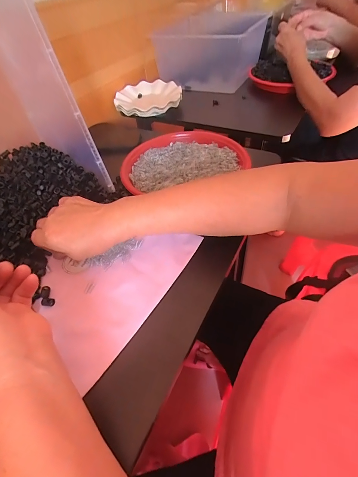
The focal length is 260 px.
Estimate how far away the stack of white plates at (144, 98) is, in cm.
72.7
